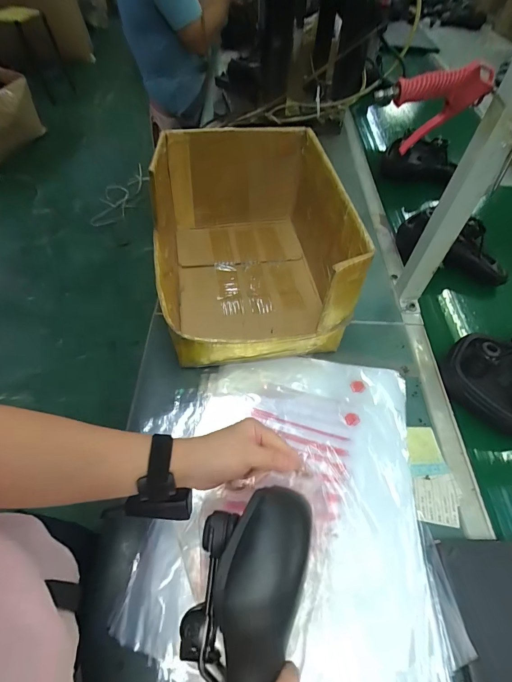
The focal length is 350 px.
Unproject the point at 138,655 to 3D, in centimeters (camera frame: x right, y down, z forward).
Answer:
(-13.4, 35.7, 39.7)

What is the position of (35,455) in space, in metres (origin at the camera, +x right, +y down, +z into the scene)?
(-0.199, 0.103, 0.316)

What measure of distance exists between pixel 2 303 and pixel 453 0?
244.3cm

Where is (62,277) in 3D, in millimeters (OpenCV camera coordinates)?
(-893, -294, 1616)

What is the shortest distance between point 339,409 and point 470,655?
1.070 ft

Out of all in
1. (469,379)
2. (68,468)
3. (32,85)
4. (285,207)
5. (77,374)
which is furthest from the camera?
(32,85)

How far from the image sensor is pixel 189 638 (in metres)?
0.325

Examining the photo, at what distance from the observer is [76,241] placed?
1.703m

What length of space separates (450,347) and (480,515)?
265 millimetres

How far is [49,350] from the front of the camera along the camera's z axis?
144.9cm

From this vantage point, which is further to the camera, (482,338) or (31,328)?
(31,328)

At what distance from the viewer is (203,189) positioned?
768mm

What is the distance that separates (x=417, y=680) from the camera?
395 mm

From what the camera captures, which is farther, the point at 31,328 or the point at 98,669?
the point at 31,328

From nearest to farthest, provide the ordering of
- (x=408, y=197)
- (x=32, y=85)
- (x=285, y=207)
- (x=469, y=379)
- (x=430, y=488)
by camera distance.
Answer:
(x=430, y=488)
(x=469, y=379)
(x=285, y=207)
(x=408, y=197)
(x=32, y=85)

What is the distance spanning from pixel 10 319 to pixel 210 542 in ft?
5.057

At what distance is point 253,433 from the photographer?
0.393 meters

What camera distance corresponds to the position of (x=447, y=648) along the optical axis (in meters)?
0.412

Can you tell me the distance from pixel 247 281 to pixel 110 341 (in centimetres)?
101.8

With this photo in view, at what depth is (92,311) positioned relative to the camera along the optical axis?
5.212 feet

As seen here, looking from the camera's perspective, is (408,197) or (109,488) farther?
(408,197)

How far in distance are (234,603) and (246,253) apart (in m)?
0.695

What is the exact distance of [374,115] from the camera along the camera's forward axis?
45.85 inches
